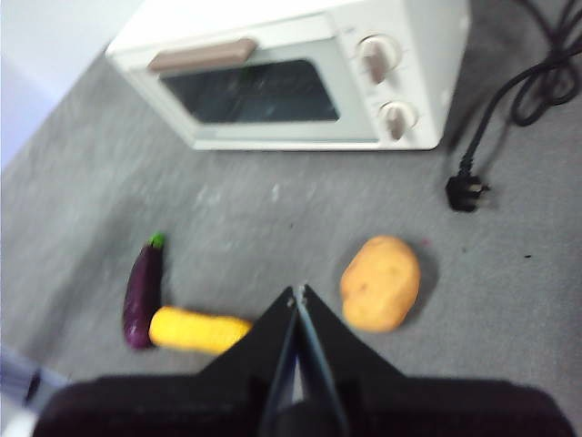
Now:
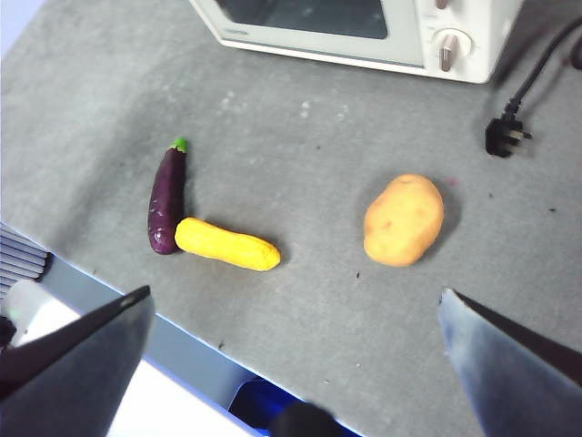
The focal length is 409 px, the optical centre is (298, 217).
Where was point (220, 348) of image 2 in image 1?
out of view
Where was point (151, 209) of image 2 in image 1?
[125, 307]
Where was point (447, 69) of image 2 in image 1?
[399, 140]
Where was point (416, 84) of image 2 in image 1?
[376, 158]
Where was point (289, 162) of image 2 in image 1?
[264, 243]
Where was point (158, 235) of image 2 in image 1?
[134, 330]
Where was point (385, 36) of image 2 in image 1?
[337, 118]
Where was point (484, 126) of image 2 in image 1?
[444, 185]
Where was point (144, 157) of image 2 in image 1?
[121, 258]
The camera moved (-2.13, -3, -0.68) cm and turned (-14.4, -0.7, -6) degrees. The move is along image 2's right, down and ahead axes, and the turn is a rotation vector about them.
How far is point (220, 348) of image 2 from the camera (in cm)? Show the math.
Match in image 1: out of view, so can't triangulate
Estimated depth ≈ 43.9 cm
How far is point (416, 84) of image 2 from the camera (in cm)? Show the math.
Match in image 1: (376, 158)
Lens distortion: small
Without the rotation = (376, 158) rotated by (14.4, 0.7, 6) degrees = (399, 56)
Disparity in y = 56 - 84 = -28 px
Pixels from centre = 56 - 217 = -161 px
Depth = (focal length × move down - pixels from centre × move ahead) / disparity = (409 × (-3) - (-161) × (-0.68)) / (-28) = (-1227 - 109.48) / (-28) = -1336.48 / (-28) = 47.7 cm
